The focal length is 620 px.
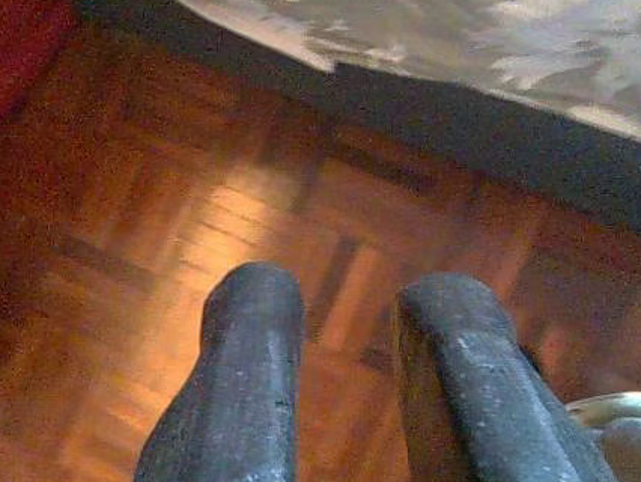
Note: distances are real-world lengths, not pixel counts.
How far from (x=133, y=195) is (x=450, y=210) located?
14.64 inches

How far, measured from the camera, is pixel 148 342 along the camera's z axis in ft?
2.328

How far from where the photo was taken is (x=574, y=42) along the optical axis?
1.158 ft

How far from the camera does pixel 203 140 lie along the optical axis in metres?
0.713

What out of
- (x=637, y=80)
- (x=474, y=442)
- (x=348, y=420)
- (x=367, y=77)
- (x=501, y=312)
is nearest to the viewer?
(x=474, y=442)

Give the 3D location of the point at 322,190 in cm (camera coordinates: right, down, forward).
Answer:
(0.0, -5.6, 69.6)

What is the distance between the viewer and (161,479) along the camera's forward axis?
56mm

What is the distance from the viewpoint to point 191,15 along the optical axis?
0.547 m

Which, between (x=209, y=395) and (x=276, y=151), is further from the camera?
(x=276, y=151)

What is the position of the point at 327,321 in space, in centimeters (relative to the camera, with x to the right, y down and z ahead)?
(0.6, 9.3, 68.5)

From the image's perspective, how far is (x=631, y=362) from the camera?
65.6 centimetres

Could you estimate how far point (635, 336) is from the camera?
65.7 cm

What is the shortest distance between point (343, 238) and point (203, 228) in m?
0.165

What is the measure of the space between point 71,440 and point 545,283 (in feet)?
1.925

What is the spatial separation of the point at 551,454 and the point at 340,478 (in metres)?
0.665

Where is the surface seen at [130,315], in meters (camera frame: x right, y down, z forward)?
(-0.231, 0.091, 0.715)

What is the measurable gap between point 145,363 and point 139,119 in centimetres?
29.2

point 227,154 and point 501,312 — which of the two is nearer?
point 501,312

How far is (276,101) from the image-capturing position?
0.709 metres

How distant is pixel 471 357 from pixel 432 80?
42.2 centimetres

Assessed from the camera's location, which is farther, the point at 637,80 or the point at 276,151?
the point at 276,151

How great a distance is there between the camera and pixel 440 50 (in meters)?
0.414

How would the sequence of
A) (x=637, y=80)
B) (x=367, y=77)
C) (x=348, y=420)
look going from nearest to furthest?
(x=637, y=80), (x=367, y=77), (x=348, y=420)
